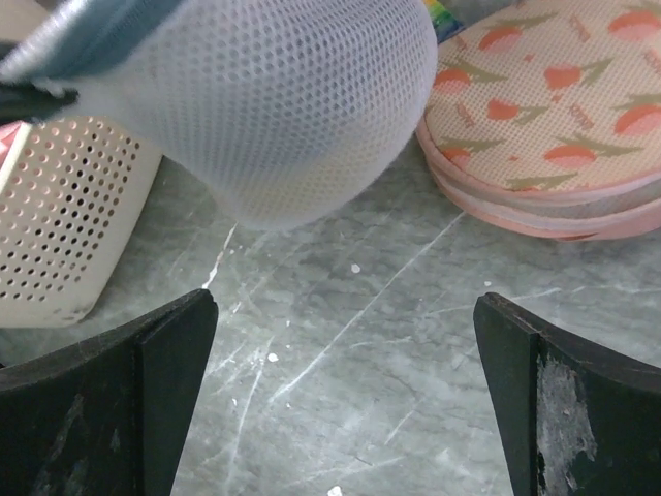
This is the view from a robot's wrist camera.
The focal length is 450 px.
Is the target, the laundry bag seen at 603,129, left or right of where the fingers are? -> Right.
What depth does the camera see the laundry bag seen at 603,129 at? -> Roughly 0.282m.
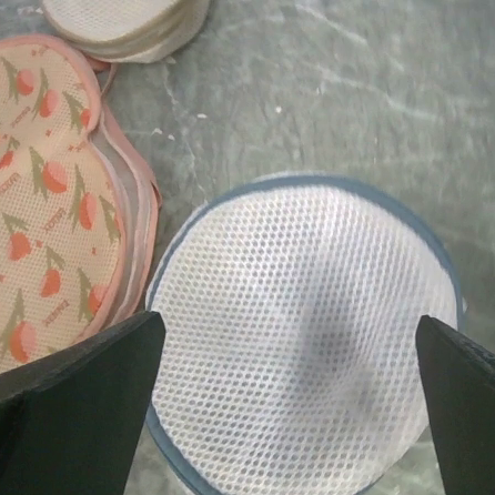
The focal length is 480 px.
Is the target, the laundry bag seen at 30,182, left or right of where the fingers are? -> Left.
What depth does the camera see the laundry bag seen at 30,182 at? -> Roughly 0.371m.
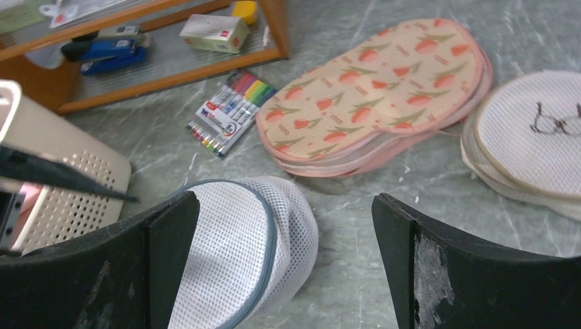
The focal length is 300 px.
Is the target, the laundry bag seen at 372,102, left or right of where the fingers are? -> Right.
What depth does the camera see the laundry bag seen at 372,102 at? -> Roughly 0.395m.
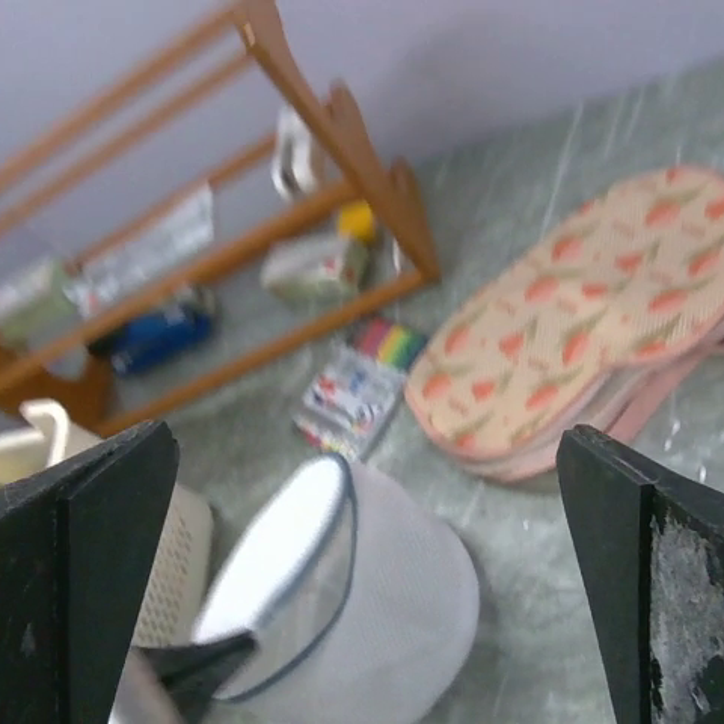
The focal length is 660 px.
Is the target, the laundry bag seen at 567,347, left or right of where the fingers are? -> Right.
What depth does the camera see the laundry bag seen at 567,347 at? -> Roughly 0.512m.
